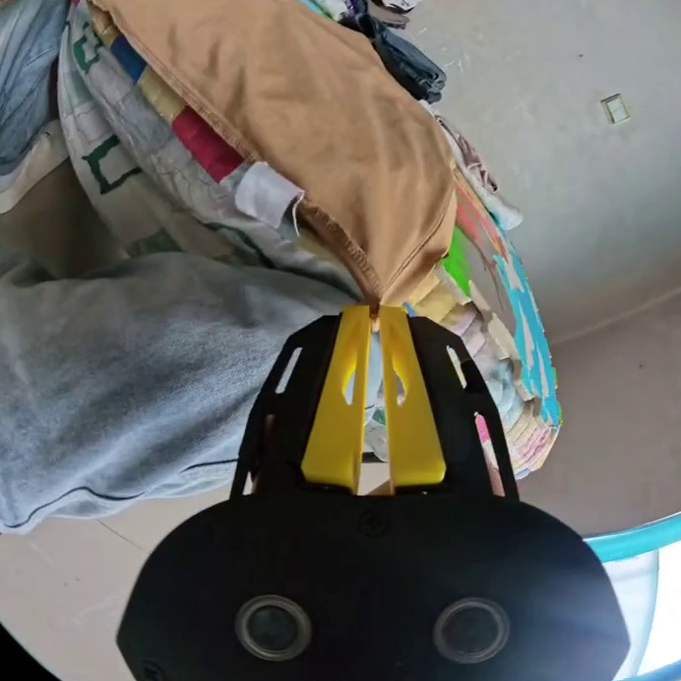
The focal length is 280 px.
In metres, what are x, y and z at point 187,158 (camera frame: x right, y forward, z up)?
(-0.195, 0.265, 0.212)

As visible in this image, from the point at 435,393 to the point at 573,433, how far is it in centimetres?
191.1

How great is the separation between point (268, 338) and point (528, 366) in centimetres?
38.6

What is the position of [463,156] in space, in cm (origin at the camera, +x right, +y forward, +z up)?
(43.0, 78.7, 65.9)

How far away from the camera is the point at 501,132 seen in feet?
3.195

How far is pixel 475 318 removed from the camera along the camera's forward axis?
332 mm

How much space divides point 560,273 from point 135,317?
6.519 feet

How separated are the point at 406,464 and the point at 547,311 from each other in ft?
6.924

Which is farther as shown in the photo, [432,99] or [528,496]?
[528,496]

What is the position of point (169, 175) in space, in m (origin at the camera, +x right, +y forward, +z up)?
(-0.239, 0.295, 0.212)

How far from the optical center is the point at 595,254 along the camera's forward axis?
3.824 feet

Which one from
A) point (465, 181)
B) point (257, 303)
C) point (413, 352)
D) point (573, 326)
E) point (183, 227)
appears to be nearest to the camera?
point (413, 352)

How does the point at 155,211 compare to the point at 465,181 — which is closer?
the point at 155,211

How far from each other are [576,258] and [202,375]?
1.941m

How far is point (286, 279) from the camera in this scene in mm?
282

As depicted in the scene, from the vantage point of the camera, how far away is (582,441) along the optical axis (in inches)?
46.74

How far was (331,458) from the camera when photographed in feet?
0.219

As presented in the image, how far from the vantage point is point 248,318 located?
0.213 m

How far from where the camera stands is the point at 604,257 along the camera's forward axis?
1.145 m

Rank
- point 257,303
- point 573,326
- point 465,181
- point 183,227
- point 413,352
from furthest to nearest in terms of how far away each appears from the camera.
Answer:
point 573,326 > point 465,181 > point 183,227 > point 257,303 > point 413,352

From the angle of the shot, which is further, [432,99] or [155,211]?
[432,99]

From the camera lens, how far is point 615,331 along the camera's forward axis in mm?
1343

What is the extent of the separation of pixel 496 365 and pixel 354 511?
372mm
